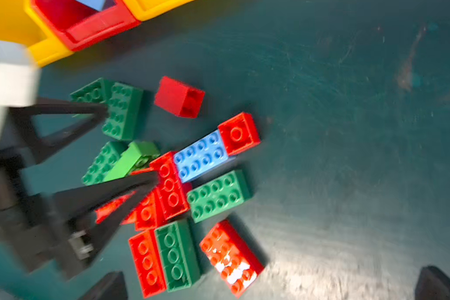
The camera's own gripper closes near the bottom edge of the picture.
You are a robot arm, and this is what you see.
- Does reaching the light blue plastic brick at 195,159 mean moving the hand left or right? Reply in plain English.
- Pretty sure it's left.
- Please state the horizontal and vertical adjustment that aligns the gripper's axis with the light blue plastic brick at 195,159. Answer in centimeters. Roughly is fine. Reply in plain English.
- The gripper should go 7 centimetres left and 9 centimetres down.
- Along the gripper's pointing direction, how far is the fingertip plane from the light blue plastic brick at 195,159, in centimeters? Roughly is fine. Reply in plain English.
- Roughly 21 centimetres.
